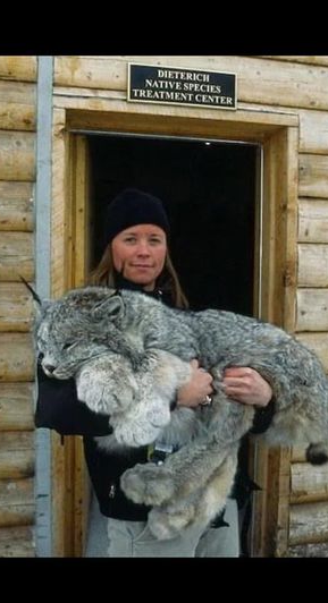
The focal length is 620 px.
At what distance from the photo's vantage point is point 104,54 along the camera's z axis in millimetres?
3358

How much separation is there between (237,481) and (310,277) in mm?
1394

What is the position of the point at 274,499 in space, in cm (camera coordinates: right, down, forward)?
(68, 122, 384)

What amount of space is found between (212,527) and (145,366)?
910 mm

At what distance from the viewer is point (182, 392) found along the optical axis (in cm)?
256

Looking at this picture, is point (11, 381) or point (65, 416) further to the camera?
point (11, 381)

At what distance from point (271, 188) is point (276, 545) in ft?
7.21

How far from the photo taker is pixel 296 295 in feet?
12.5

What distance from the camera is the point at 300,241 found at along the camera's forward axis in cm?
383

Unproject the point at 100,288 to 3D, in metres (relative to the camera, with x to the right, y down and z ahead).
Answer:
(-0.27, -0.06, 2.69)

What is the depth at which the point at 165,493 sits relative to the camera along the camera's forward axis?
8.60 ft

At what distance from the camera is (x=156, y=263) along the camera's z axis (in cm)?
295

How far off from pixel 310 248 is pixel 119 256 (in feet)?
4.68

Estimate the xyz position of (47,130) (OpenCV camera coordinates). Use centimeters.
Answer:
(-63, -92, 336)

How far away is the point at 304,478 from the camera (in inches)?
153

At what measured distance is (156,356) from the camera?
8.28 feet

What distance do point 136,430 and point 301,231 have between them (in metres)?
1.94

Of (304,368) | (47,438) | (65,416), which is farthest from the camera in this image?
(47,438)

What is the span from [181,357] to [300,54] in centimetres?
203

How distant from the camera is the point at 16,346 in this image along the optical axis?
132 inches

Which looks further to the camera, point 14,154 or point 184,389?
point 14,154

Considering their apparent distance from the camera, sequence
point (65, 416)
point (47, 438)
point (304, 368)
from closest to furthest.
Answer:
point (65, 416) → point (304, 368) → point (47, 438)

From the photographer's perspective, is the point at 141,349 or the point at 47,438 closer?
the point at 141,349
